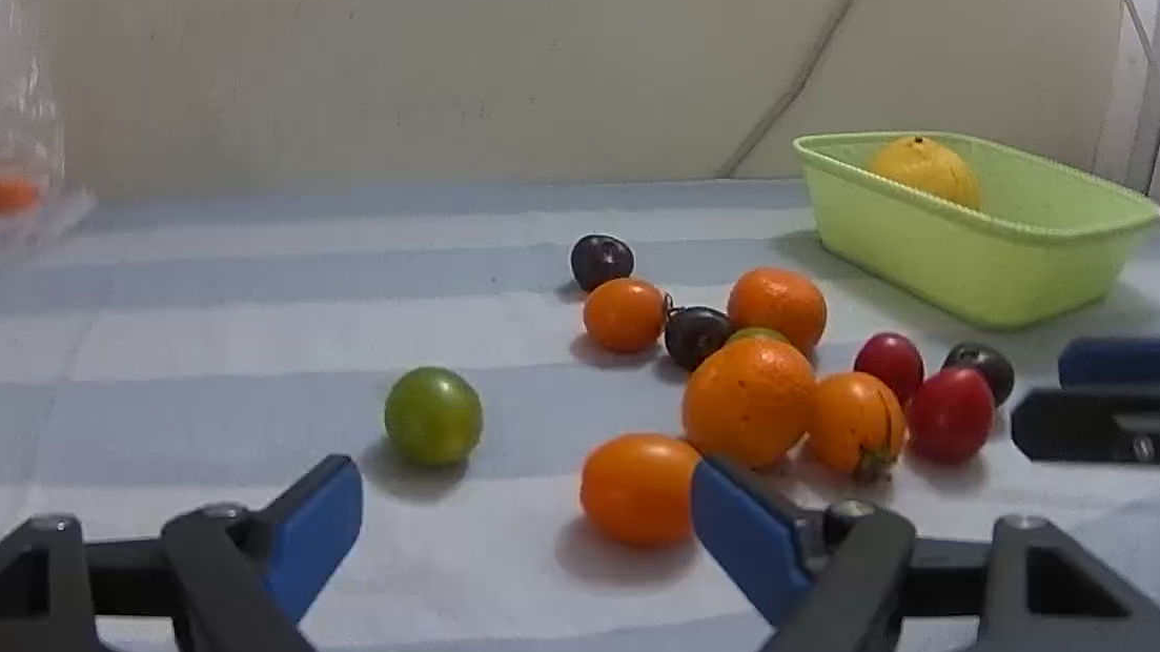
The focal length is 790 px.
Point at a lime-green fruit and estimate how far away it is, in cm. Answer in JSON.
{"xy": [434, 416], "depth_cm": 21.6}
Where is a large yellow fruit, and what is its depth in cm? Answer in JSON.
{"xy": [914, 160], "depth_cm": 35.6}
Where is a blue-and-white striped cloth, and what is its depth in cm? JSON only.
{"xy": [183, 354], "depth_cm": 27.6}
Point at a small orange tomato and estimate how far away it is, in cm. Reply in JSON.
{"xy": [855, 411], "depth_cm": 21.5}
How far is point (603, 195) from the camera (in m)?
0.48
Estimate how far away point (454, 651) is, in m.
0.16
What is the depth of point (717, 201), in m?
0.48
